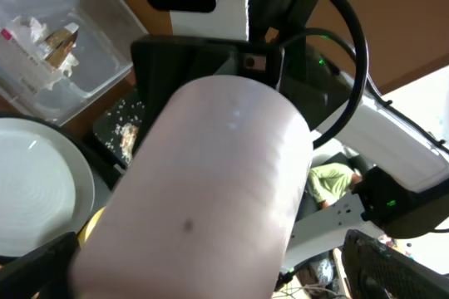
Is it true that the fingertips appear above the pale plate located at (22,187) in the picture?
No.
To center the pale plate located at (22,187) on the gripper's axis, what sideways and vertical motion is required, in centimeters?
It's 25.7 centimeters left and 13.0 centimeters down in the gripper's frame.
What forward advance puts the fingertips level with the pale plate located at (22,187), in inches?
Still 9.0 inches.
